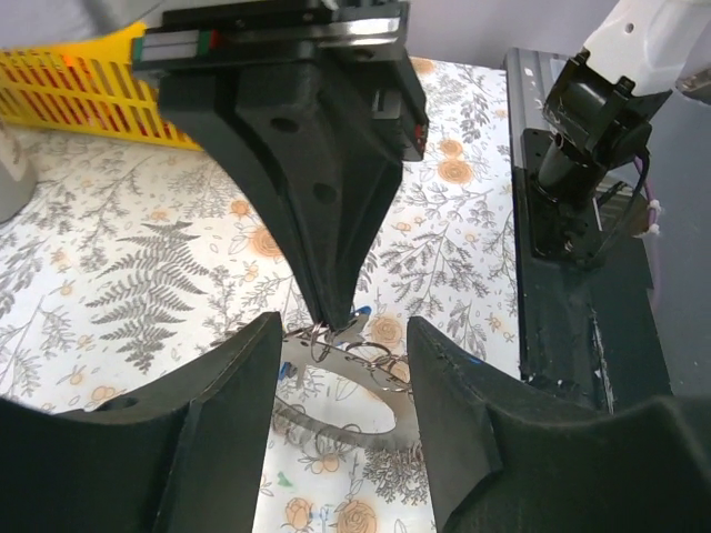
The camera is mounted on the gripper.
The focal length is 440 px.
**Relative to the camera, is the black base rail located at (578, 233) nearer than the surface at (43, 327)?**
No.

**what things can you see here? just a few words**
robot arms, black grippers, metal wire item, yellow basket, floral tablecloth

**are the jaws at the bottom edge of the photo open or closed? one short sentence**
the jaws at the bottom are open.

**Depth check: is the surface at (151, 332) in front of the surface at (252, 94) from the camera's point of view?**
No.

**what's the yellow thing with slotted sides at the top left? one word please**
basket

**Depth estimate for the surface at (272, 446), please.**
32cm.

